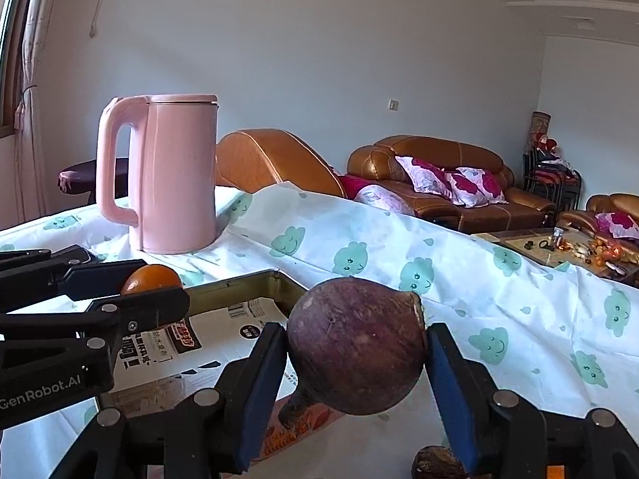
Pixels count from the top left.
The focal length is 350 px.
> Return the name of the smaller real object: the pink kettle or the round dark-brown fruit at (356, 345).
the round dark-brown fruit
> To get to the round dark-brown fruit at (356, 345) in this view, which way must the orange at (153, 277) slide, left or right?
right
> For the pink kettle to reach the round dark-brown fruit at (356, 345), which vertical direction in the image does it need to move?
down
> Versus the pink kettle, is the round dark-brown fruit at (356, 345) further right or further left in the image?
right
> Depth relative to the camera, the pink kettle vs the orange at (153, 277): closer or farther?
farther
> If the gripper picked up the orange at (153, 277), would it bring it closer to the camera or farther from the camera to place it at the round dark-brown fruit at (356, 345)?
closer
